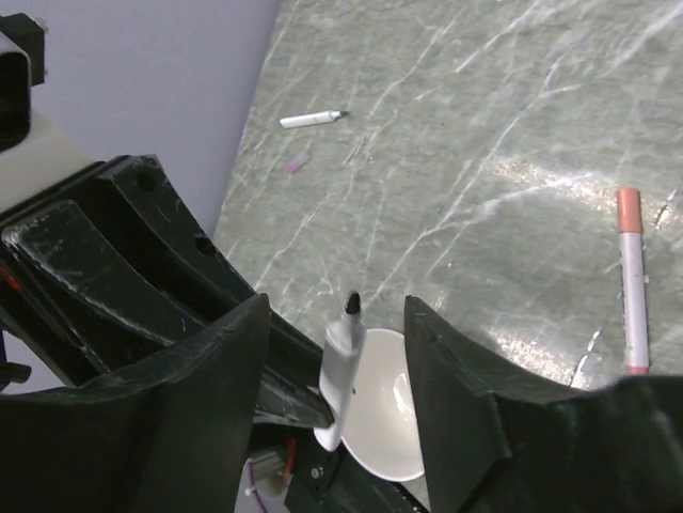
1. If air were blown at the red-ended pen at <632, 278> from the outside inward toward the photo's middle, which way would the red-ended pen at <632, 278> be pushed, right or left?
left
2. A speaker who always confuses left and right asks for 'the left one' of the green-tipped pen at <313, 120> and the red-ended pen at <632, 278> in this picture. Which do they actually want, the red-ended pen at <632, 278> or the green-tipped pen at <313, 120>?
the red-ended pen
